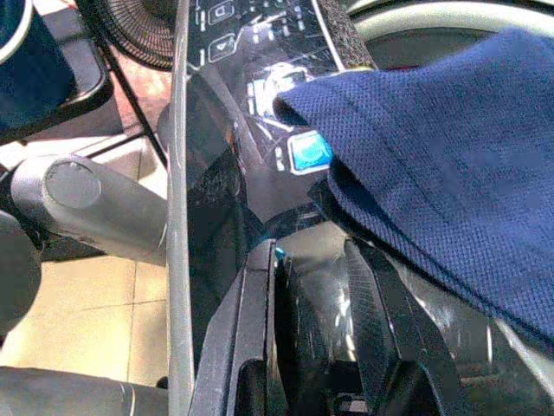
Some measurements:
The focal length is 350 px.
Input: Which is farther away in this picture, the spot at pixel [418, 228] or the spot at pixel [185, 265]? Tell me briefly.
Output: Farther: the spot at pixel [185, 265]
Input: Which of these two is further from the camera: the spot at pixel [211, 360], the spot at pixel [511, 309]? Tell me briefly.
Output: That would be the spot at pixel [511, 309].
Input: Would you say the spot at pixel [526, 147] or the spot at pixel [297, 71] is farther from the camera? Tell me briefly.
Output: The more distant is the spot at pixel [297, 71].
Input: Depth estimate for the spot at pixel [190, 223], please. Tell me briefly.
Output: Around 13.6 cm.
Input: What is the distance between the spot at pixel [185, 265] and the spot at pixel [526, 147], measured point to point? Tell me briefly.
Output: Somewhere around 12.4 cm.
